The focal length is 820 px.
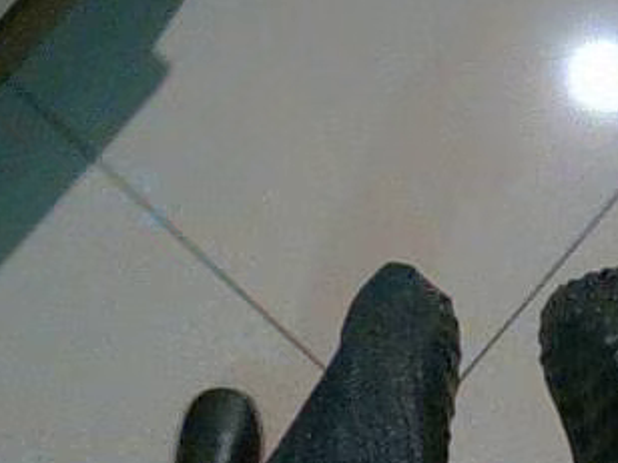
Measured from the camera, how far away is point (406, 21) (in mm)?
723

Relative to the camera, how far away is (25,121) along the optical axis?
31.52 inches

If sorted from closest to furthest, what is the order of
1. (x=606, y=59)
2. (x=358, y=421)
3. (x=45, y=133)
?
(x=358, y=421) → (x=606, y=59) → (x=45, y=133)

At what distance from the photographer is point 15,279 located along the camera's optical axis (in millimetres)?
768

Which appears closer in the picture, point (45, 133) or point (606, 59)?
point (606, 59)

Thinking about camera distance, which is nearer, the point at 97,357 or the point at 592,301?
the point at 592,301

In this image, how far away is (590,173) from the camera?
0.653m

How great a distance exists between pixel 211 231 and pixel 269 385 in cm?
14.5

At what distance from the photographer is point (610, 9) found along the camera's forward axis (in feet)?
2.221

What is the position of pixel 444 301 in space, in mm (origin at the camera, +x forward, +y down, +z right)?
(93, 8, 16)

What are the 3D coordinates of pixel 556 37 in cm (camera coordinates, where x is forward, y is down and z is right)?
(68.5, -16.9, 21.4)

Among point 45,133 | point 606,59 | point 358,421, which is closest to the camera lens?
point 358,421

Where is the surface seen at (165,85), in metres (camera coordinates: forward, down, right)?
(0.768, -0.132, -0.126)

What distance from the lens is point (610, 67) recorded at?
2.191 feet

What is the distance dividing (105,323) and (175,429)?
4.46 inches

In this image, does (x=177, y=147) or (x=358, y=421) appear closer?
(x=358, y=421)

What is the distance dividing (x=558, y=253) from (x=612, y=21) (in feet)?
0.688

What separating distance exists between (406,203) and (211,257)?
0.174m

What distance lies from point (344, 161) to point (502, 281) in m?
0.172

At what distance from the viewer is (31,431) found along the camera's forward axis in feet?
2.394

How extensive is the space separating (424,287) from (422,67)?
0.642 metres

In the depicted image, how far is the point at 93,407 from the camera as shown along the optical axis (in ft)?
2.361

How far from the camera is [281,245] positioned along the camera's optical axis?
2.317ft
